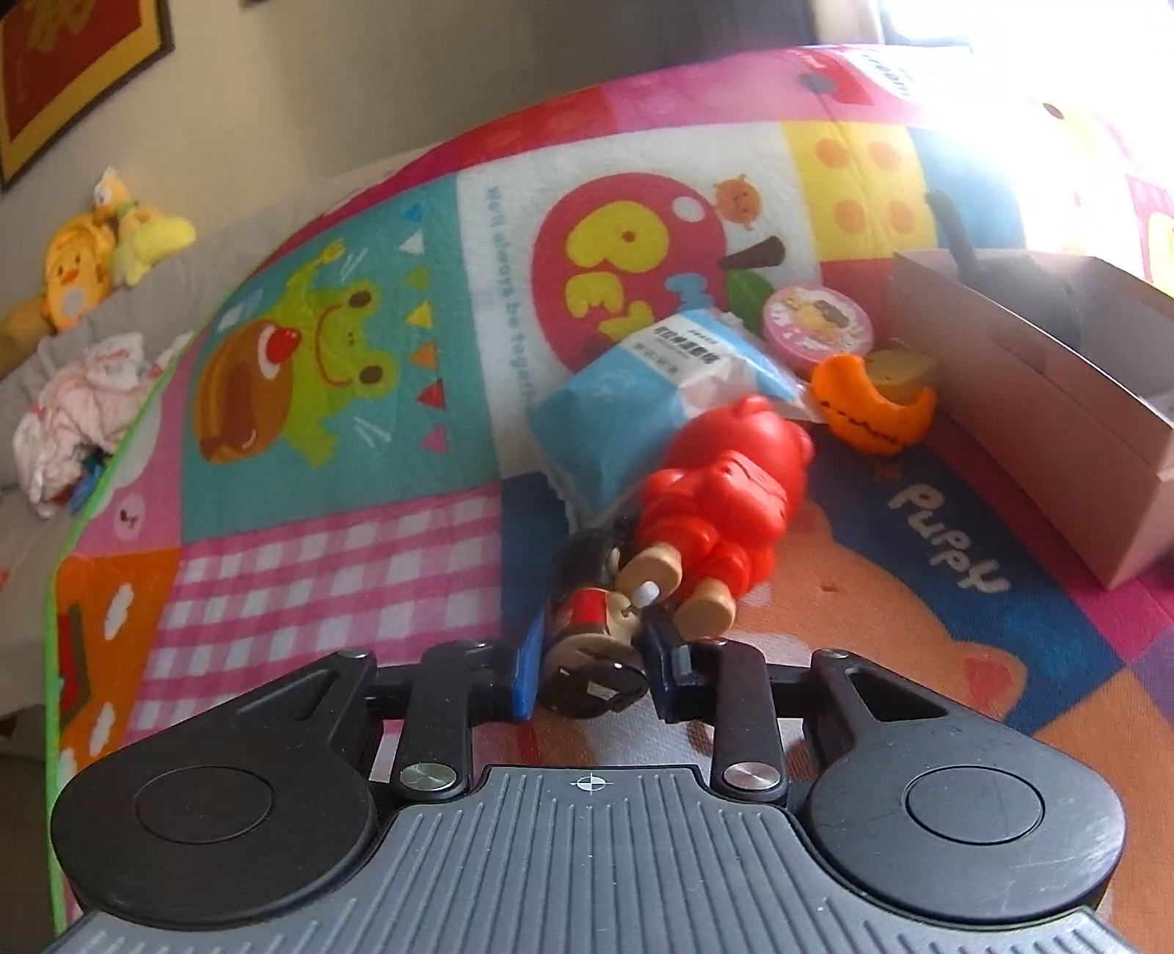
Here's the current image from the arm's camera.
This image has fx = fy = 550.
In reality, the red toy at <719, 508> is 4.3 cm wide.
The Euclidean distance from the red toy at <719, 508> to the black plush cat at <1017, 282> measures 22.5 cm.
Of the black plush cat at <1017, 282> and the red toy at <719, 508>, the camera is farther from the black plush cat.
